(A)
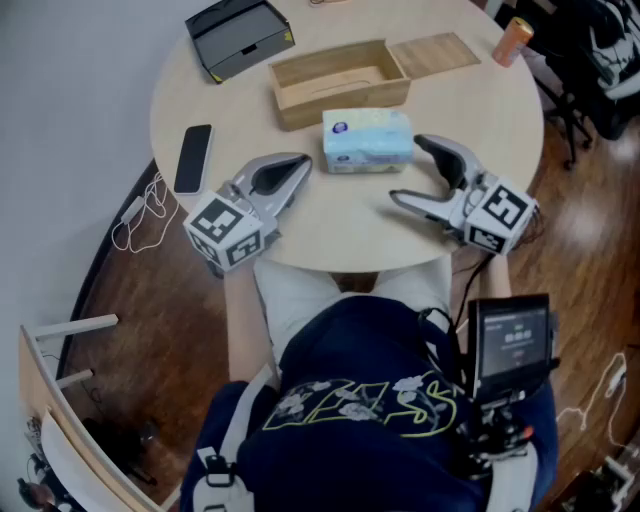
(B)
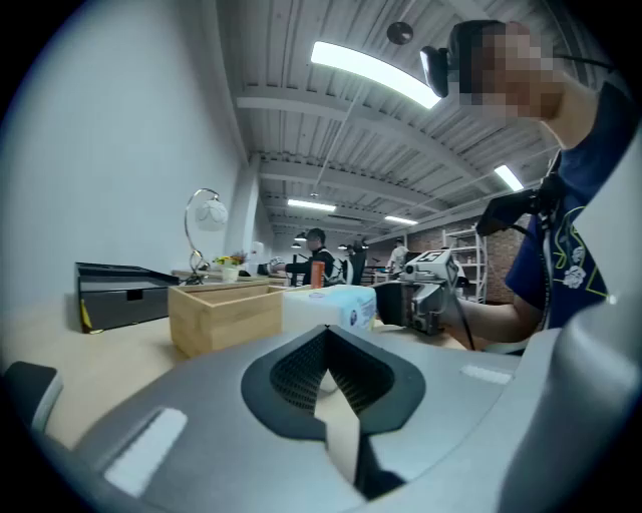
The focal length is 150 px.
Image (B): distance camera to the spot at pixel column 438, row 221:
4.0 m
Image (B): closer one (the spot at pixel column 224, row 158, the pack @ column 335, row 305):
the pack @ column 335, row 305
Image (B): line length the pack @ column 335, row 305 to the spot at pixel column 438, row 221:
5.4 m
